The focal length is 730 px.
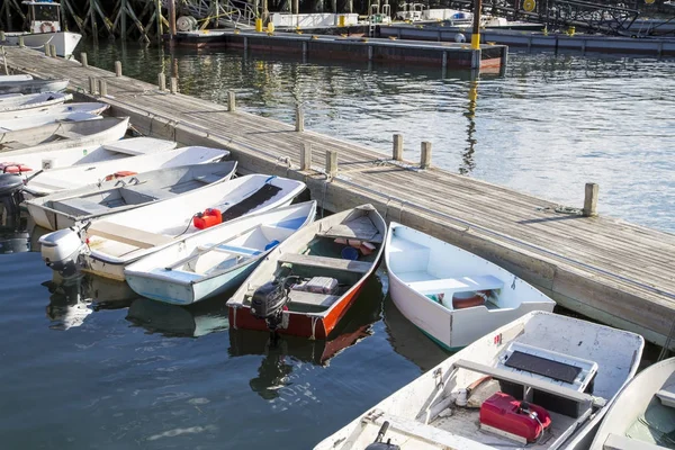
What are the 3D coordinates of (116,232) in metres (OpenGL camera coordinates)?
(-3.47, -0.11, -11.45)

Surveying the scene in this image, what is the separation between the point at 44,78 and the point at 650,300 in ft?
78.1

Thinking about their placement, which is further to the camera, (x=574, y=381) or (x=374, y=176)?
(x=374, y=176)

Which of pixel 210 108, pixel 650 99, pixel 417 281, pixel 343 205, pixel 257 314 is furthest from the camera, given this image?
pixel 650 99

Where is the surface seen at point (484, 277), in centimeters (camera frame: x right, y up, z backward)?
(207, -74, -1029)

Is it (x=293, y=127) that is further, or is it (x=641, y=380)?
(x=293, y=127)

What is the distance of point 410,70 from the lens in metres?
40.9

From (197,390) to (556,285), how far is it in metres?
5.07

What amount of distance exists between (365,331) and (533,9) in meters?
58.1

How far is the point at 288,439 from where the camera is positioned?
7.64 metres

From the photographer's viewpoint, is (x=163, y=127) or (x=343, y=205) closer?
(x=343, y=205)

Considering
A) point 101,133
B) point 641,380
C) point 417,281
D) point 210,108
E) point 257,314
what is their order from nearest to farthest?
1. point 641,380
2. point 257,314
3. point 417,281
4. point 101,133
5. point 210,108

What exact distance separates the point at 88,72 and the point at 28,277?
19.7 meters

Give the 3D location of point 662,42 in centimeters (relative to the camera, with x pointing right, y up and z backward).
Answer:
(2158, 1215, -4856)

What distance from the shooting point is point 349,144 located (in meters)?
17.2

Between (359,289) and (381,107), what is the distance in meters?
19.2

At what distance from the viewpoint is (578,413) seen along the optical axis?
7258mm

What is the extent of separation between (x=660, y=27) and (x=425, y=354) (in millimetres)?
60078

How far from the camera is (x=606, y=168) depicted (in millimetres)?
19469

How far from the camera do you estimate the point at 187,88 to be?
32750 millimetres

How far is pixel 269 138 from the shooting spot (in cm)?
1798

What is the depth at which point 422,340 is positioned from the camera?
9883 mm

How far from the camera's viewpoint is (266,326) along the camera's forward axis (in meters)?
9.46
